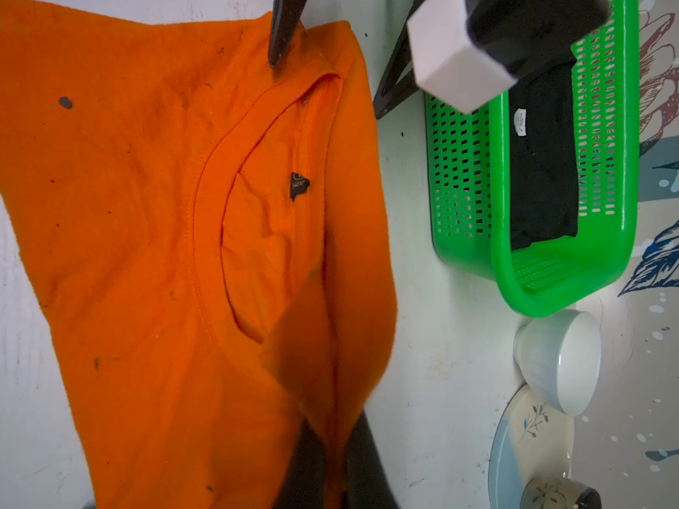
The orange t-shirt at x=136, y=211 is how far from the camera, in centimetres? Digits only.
16.3
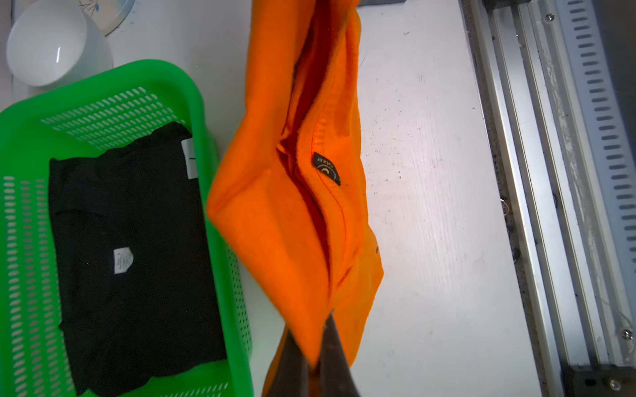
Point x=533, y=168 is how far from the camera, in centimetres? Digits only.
26.8
